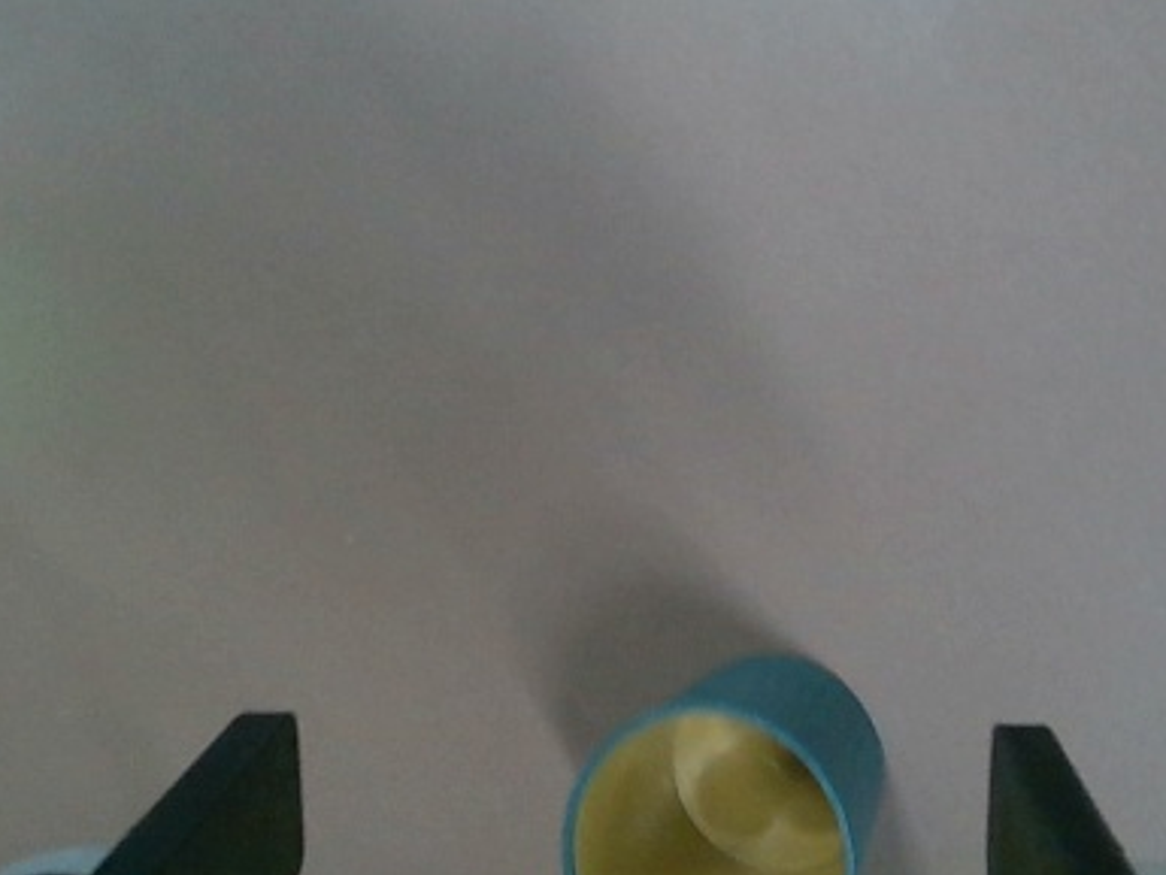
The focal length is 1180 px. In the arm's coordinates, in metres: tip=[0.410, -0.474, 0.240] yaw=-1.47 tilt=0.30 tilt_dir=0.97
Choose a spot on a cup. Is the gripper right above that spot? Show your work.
Cup: at (719, 870)
Going straight down, the gripper lands at: (861, 593)
Offset right in the image ≈ -0.045 m
Offset up in the image ≈ -0.083 m
Image right, in the arm's axes = (cos(yaw), sin(yaw)) = (cos(-1.47), sin(-1.47)) = (0.101, -0.995)
Image up, in the arm's axes = (-sin(yaw), cos(yaw)) = (0.995, 0.101)
Move = offset right × image right + offset up × image up = -0.045 × (0.101, -0.995) + (-0.083) × (0.995, 0.101) = (-0.087, 0.036) m
Goal = tip + move = (0.410, -0.474) + (-0.087, 0.036) = (0.323, -0.438) m
Distance to move = √((-0.087)² + 0.036²) = 0.094 m
Lined up (within 0.02 m)? 0.094 ≥ 0.02, so no
